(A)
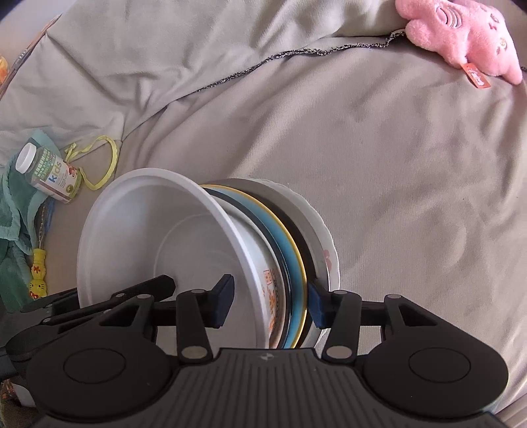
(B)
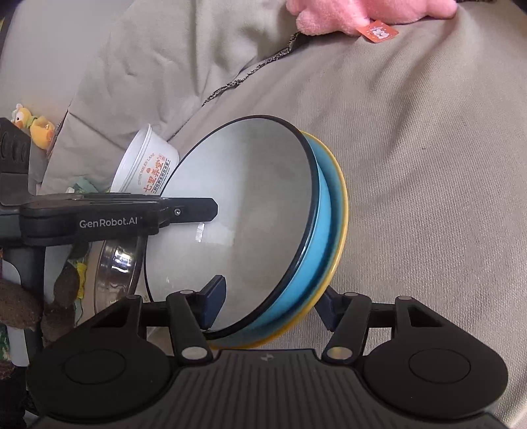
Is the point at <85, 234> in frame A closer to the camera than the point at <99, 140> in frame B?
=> Yes.
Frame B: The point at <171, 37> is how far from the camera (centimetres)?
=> 32.3 centimetres.
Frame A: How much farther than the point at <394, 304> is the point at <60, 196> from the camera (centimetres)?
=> 29.2 centimetres.
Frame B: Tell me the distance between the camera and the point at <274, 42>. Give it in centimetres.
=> 33.4 centimetres.
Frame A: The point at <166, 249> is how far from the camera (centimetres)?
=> 16.6 centimetres.
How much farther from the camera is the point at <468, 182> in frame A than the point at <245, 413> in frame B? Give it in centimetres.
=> 16.1 centimetres.
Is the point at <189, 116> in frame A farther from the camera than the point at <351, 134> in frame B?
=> Yes.
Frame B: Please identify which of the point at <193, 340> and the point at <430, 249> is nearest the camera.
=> The point at <193, 340>.
